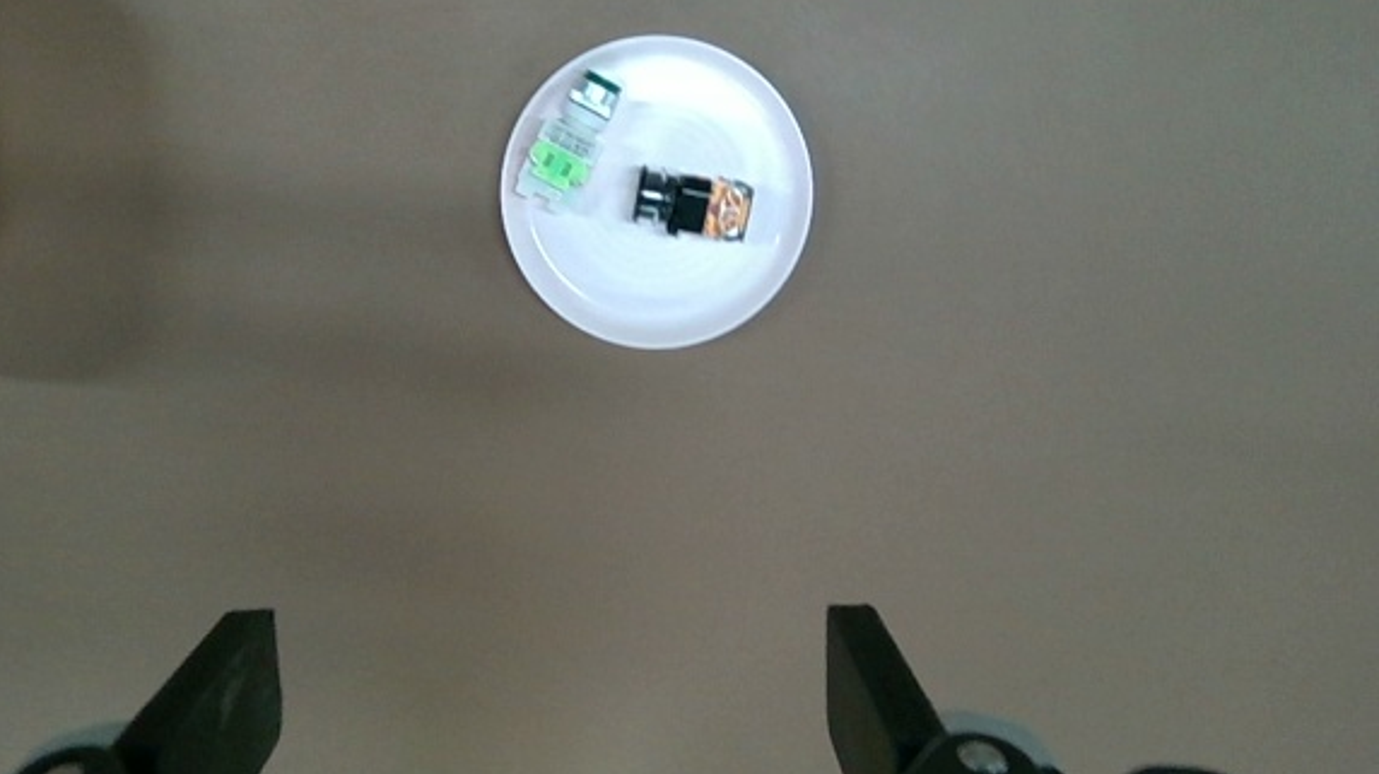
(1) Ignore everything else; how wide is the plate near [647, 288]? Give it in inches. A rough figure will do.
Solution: Looks like 7 inches.
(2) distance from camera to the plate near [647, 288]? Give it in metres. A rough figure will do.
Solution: Around 0.57 metres.
